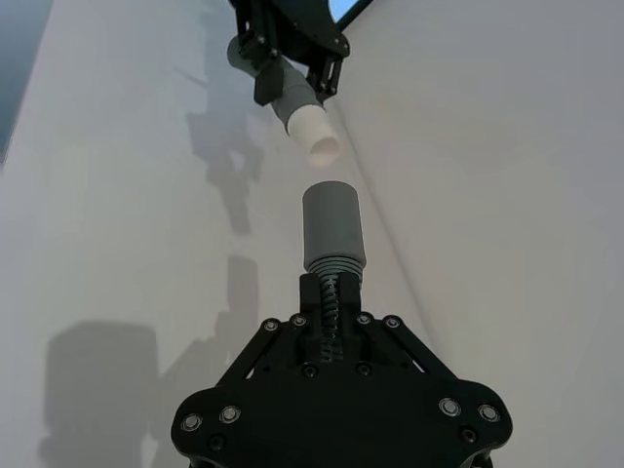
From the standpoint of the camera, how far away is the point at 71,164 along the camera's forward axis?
0.879 feet

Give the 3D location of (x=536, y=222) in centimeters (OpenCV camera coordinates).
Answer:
(26.0, -1.3, 44.5)

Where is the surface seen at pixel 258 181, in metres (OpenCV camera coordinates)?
(-0.056, -0.053, 0.393)

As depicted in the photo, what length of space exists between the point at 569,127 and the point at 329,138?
1.230 ft

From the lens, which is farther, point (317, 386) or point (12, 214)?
point (12, 214)

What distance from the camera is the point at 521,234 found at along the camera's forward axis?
456 millimetres

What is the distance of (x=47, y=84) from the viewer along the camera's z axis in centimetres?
29.4

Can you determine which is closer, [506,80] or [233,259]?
[233,259]

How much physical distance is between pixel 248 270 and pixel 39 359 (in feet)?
0.50

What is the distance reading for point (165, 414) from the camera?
0.693ft

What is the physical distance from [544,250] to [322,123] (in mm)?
349

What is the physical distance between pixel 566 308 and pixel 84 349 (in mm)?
443

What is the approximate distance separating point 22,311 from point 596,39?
1.957 feet

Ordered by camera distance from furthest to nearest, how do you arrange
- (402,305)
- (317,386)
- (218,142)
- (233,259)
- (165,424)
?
(402,305) > (218,142) > (233,259) > (165,424) > (317,386)

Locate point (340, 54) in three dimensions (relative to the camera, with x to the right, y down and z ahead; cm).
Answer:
(1.7, -11.7, 24.8)

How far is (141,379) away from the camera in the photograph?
0.707 feet

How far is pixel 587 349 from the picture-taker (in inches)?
15.14

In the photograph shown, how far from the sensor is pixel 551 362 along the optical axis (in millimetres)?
407

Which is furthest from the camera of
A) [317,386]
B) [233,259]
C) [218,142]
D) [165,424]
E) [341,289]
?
[218,142]

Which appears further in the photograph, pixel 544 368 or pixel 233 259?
pixel 544 368

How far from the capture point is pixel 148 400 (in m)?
0.21

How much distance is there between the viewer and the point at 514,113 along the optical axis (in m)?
0.49

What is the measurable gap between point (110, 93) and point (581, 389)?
0.53 metres
